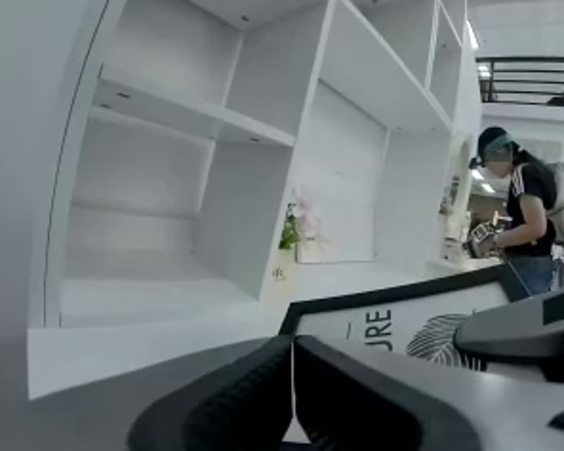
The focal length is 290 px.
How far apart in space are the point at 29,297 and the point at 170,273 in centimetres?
22.9

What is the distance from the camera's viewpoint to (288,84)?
0.400m

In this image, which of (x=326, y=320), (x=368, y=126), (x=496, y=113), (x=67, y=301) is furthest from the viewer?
(x=496, y=113)

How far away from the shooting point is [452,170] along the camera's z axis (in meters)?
1.570

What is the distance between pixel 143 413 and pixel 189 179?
51.1 centimetres

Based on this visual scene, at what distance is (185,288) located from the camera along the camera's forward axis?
0.398m

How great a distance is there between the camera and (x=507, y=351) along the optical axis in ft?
0.421

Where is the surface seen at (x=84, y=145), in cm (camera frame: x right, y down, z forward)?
(-31.3, -12.1, 39.3)

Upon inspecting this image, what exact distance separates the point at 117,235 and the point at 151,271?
0.360 feet

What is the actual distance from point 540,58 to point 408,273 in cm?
430.1

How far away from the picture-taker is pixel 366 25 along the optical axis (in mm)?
420

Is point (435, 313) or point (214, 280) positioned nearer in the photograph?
point (435, 313)

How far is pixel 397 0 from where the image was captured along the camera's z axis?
2.174 feet

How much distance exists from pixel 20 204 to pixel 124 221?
27.6cm

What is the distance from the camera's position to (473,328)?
0.152 metres

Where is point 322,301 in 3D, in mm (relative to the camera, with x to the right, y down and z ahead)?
(37, 71, 261)

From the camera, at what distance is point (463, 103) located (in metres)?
1.576

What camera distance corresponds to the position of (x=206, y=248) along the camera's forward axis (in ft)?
1.702

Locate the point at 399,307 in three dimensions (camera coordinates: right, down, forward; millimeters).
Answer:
(92, 66, 216)

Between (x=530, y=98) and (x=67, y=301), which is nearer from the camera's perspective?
(x=67, y=301)

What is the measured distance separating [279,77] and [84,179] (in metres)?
0.353

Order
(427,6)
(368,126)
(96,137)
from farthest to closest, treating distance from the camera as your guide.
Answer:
(368,126) > (427,6) > (96,137)

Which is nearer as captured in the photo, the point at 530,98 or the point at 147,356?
the point at 147,356
